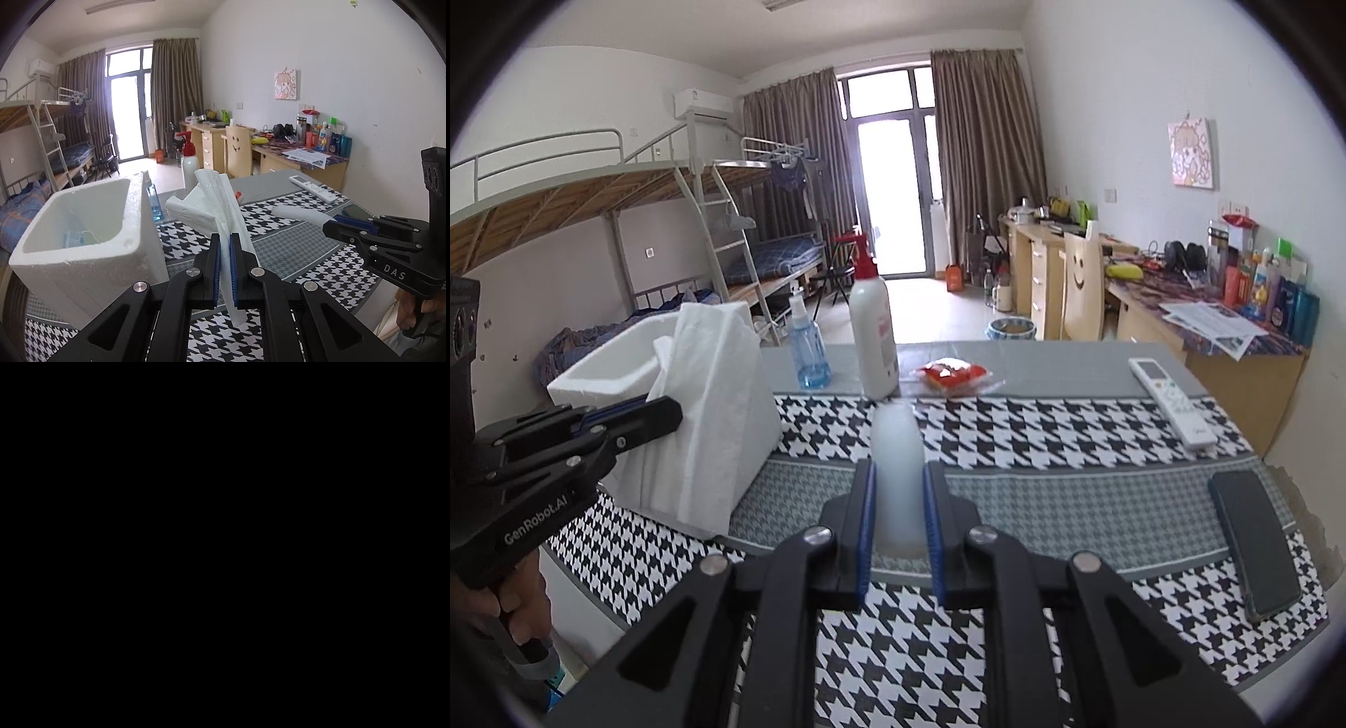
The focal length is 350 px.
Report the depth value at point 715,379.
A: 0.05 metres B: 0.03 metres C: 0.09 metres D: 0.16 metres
D
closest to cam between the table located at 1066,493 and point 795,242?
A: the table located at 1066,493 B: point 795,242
A
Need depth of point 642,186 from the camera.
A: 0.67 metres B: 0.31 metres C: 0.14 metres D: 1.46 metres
D
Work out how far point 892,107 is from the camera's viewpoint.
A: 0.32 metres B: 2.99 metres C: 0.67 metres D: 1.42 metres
B
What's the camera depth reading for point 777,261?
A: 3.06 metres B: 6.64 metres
A
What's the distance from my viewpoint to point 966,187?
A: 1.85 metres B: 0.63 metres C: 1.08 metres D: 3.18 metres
D
